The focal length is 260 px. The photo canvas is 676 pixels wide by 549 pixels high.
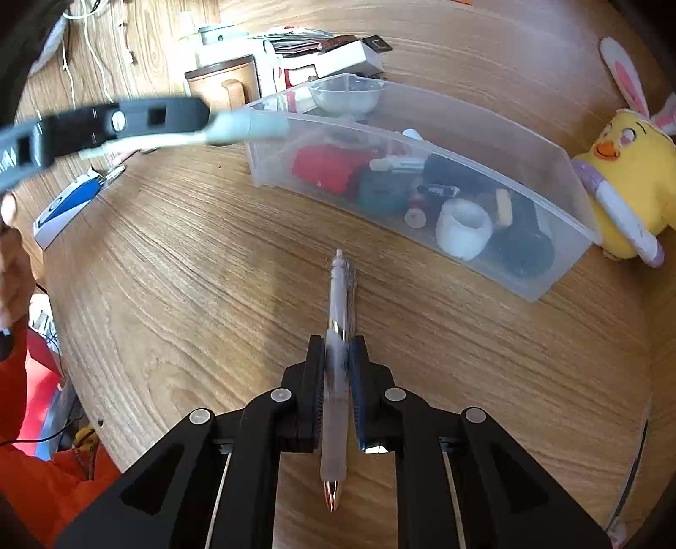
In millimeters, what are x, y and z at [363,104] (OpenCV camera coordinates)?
(35, -204, 251)

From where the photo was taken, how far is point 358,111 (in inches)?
10.33

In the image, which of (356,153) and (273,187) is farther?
(273,187)

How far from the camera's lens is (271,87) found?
0.273m

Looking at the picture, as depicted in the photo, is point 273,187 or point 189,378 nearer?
point 189,378

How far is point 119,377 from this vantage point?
0.115 metres

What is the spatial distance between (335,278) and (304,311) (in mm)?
26

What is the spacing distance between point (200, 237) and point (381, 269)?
0.456 ft

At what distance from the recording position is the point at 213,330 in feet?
0.453

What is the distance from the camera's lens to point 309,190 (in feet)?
0.640

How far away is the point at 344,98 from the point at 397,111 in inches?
2.57

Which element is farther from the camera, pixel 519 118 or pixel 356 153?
pixel 519 118

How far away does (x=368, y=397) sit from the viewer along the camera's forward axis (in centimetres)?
7.7

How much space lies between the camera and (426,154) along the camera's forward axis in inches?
4.63

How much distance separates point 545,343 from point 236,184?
0.284m

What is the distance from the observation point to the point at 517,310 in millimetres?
140

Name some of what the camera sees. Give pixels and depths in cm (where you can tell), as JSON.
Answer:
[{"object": "wooden desk", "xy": [190, 275], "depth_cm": 16.2}, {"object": "clear pen", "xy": [338, 350]}]

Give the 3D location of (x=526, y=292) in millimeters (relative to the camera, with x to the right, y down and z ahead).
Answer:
(129, 8, 140)
